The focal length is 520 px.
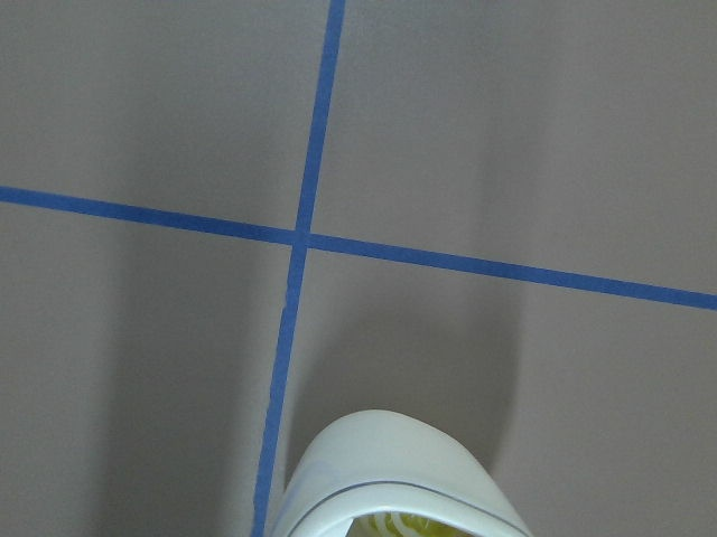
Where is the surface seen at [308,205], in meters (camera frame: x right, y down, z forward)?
(-0.034, -0.041, 0.342)

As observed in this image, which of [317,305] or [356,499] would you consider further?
[317,305]

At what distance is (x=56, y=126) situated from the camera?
1.095 feet

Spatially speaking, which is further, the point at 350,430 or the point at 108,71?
the point at 108,71

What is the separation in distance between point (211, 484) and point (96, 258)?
0.553 feet

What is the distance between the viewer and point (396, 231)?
0.345 metres

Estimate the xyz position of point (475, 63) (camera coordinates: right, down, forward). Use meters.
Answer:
(0.076, -0.134, 0.341)

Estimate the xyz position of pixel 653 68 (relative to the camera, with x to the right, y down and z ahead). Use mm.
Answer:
(196, -133, 345)

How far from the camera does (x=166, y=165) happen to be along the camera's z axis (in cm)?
33.7

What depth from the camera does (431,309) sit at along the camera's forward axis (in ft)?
1.142

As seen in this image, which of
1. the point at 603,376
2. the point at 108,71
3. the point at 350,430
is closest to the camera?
the point at 350,430

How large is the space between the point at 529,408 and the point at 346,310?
0.142 metres

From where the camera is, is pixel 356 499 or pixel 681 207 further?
pixel 681 207

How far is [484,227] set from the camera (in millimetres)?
347

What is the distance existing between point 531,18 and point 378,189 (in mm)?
151

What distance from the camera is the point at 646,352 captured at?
13.97 inches

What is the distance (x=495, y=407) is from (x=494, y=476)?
0.048 m

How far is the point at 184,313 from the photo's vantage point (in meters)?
0.342

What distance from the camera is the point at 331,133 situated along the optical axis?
0.340m

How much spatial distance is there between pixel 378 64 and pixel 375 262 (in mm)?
130

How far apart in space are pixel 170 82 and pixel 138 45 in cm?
3.1

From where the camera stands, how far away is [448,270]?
347 mm

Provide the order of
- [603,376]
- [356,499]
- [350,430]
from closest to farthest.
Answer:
1. [356,499]
2. [350,430]
3. [603,376]
